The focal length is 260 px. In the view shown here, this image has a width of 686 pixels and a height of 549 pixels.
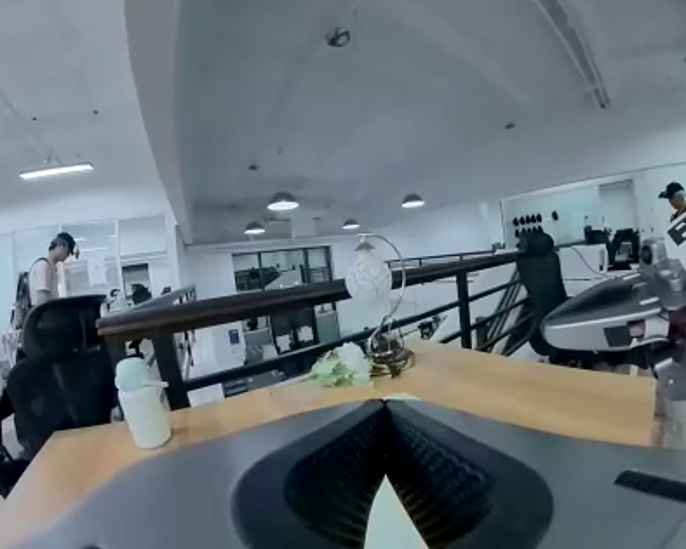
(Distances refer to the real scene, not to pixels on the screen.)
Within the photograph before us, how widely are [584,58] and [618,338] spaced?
14.326ft

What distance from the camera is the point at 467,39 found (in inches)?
85.01

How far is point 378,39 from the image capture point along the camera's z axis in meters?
2.238

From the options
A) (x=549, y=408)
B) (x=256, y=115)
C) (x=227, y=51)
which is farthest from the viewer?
(x=256, y=115)

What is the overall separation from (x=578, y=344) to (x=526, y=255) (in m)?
1.707

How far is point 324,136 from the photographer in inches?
164.29

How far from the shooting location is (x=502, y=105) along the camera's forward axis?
10.999 feet

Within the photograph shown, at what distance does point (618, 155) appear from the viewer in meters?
3.013

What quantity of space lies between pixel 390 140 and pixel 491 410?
16.018 feet

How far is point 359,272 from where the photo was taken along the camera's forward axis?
2.330 feet

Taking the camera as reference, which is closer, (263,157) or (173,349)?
(173,349)

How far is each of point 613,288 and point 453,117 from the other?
4731mm

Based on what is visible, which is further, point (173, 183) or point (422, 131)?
point (422, 131)

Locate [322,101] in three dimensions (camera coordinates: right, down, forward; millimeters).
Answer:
(-348, -2393, 3295)

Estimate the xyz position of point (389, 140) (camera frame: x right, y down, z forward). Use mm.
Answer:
(786, -2472, 4430)

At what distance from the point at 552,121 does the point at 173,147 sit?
6025mm

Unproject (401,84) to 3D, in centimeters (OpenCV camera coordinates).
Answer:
(70.3, -257.9, 300.9)

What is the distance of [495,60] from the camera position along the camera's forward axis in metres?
2.419

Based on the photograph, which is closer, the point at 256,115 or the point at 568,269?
the point at 568,269

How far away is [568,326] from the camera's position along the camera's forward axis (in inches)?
6.61

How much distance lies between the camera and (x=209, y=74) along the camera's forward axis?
248.0cm

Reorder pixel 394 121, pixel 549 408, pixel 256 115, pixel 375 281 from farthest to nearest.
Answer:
1. pixel 394 121
2. pixel 256 115
3. pixel 375 281
4. pixel 549 408

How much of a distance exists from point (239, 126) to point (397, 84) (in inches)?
92.77
